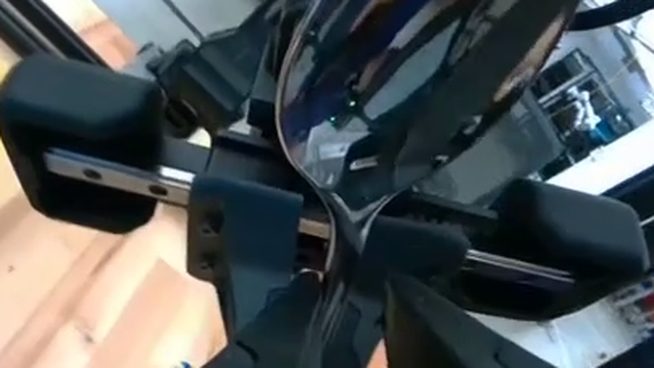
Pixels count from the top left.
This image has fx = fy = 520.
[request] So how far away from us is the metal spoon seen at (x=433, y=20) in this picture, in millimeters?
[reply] 101 millimeters.
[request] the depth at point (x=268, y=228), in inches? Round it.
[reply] 5 inches.
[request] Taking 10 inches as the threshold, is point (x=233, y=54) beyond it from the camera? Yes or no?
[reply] Yes.
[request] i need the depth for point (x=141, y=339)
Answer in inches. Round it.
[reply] 18 inches.
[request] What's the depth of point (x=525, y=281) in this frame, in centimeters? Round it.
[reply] 17 centimeters.
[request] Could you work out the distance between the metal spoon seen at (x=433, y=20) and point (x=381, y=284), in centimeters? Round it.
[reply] 7 centimeters.
